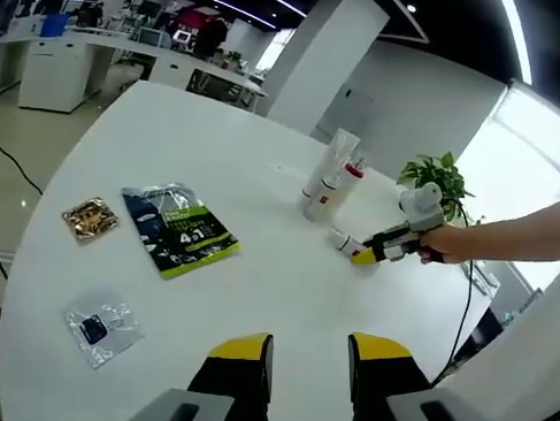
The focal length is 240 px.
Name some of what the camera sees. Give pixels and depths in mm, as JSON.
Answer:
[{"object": "broad white square column", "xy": [314, 53], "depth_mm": 2346}, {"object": "potted plant", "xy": [431, 173], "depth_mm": 967}]

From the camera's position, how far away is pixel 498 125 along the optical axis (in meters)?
1.694

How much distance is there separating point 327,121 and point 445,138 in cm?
193.8

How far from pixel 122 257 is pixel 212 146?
391 mm

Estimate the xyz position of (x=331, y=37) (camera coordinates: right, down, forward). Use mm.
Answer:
(528, -2020, 2250)

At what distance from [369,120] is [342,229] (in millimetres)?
3042

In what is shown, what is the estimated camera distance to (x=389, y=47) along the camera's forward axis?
9.516ft

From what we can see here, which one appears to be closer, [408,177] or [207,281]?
[207,281]

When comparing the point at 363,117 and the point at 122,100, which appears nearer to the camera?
the point at 122,100

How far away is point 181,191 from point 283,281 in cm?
20.8

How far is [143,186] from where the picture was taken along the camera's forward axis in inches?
12.70

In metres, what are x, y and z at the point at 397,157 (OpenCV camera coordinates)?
(1.412, -0.673, 2.673)

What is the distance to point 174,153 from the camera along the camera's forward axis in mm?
445

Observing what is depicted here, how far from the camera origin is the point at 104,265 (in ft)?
0.650

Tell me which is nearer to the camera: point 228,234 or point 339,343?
point 339,343

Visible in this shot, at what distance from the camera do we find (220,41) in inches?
127.71

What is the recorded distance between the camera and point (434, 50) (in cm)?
230.6

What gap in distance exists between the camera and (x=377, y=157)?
2895 mm
